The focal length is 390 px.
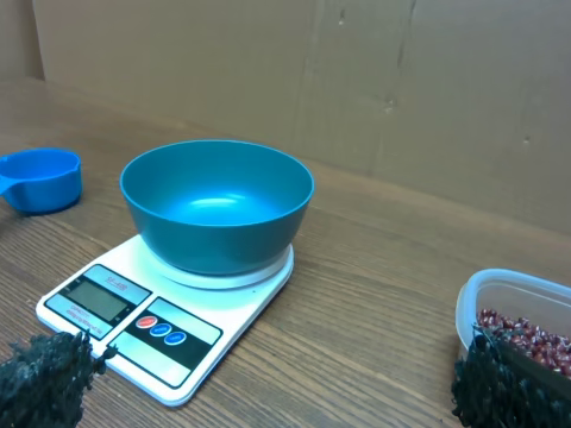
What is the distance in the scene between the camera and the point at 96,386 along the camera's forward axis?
26.6cm

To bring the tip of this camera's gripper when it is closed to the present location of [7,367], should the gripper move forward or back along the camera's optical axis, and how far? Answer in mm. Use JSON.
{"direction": "back", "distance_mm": 26}

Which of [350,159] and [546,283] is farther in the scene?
[350,159]

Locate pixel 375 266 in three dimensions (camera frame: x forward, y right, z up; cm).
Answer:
(42.4, 9.8, -5.8)

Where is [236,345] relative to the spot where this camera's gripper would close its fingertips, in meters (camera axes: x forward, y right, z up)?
(0.216, -0.038, -0.072)

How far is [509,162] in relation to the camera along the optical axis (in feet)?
1.765

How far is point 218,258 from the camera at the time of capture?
29.4 cm

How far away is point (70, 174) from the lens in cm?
43.6

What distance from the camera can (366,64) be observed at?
57.5cm

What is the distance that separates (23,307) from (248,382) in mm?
201

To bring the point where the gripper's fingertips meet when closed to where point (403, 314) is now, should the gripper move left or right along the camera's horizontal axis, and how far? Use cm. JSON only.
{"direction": "right", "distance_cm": 11.3}

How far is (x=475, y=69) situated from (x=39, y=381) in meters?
0.580

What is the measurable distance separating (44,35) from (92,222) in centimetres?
68.1

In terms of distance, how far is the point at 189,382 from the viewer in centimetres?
26.1

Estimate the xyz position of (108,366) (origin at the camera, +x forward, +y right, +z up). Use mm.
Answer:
(274, -127, -109)

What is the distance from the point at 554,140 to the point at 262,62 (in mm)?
446

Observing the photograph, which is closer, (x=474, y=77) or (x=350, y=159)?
(x=474, y=77)

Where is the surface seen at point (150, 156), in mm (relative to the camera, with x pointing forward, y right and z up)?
(369, -130, 56)

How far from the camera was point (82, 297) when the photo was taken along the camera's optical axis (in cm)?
31.2

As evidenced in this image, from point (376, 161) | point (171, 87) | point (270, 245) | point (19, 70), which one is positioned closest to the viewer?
point (270, 245)

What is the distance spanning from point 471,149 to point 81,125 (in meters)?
0.659

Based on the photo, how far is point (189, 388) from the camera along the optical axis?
25.8 centimetres

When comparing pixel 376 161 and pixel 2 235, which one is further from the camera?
pixel 376 161

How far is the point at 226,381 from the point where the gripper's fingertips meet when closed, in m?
0.211

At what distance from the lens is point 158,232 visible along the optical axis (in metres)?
0.288

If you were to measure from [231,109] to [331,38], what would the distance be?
8.82 inches

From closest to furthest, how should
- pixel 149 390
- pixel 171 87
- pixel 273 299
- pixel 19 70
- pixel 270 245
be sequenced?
pixel 149 390
pixel 270 245
pixel 273 299
pixel 171 87
pixel 19 70
